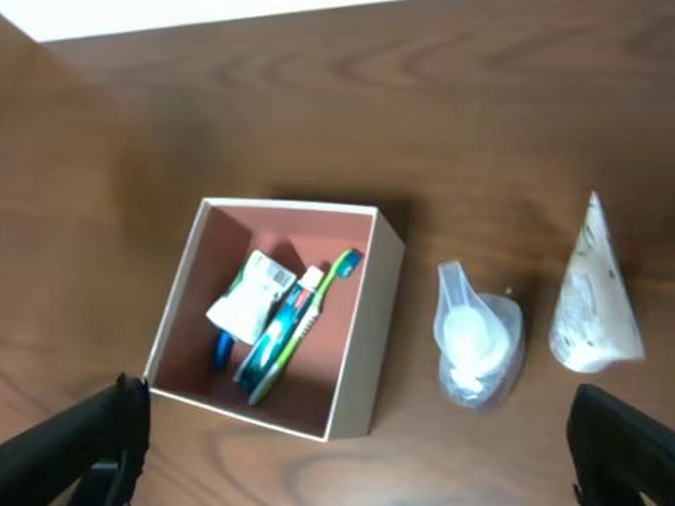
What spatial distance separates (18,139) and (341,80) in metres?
0.617

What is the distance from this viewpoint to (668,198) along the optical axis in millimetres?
376

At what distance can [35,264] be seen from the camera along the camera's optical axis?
681mm

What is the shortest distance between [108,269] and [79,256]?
68mm

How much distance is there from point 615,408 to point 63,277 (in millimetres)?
713

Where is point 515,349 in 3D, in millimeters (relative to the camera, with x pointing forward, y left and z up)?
(300, -119, -64)

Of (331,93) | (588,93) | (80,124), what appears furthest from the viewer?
(80,124)

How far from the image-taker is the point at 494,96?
1.562ft

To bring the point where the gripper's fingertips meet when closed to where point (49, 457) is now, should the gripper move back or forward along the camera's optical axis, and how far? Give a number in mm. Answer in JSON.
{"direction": "back", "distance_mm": 26}

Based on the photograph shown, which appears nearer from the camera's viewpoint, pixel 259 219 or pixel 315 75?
pixel 259 219

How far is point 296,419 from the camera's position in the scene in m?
0.444

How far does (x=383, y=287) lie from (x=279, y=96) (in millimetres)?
326

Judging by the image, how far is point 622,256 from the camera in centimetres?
37.6

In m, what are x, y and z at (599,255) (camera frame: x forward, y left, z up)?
(0.212, -0.125, -0.001)

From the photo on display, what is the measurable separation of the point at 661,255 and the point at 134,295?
57.0 cm

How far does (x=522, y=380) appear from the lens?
376 mm

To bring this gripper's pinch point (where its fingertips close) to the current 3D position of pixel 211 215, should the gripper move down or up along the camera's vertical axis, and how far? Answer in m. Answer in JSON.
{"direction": "up", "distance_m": 0.073}

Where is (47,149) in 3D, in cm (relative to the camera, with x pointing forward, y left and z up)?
(77.2, 48.1, 17.2)

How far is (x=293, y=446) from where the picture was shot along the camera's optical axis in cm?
43.7

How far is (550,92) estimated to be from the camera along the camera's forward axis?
1.483ft

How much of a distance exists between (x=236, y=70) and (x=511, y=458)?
0.585m

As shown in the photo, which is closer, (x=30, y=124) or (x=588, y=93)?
(x=588, y=93)

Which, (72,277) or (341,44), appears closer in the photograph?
(341,44)

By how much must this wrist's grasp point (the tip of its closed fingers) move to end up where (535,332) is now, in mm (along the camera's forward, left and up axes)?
(290, -166, -34)

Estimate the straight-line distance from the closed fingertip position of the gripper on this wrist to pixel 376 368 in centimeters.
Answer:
32.6

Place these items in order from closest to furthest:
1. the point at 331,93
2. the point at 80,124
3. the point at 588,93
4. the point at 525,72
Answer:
the point at 588,93 < the point at 525,72 < the point at 331,93 < the point at 80,124

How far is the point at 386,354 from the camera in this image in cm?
43.0
